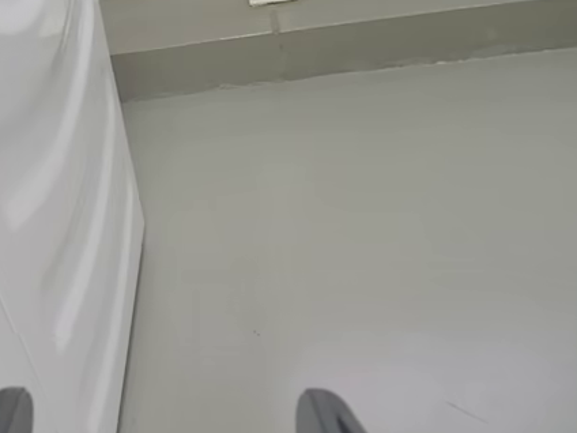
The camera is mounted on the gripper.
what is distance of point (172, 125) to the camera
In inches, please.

Approximately 40.8 inches.

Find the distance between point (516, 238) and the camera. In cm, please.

Somewhere near 78.7 centimetres.

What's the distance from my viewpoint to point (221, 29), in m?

1.110 metres or so.

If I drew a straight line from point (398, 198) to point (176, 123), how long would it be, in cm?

roughly 37.0 centimetres

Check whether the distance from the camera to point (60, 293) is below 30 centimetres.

no

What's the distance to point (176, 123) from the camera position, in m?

Looks like 1.043 metres.

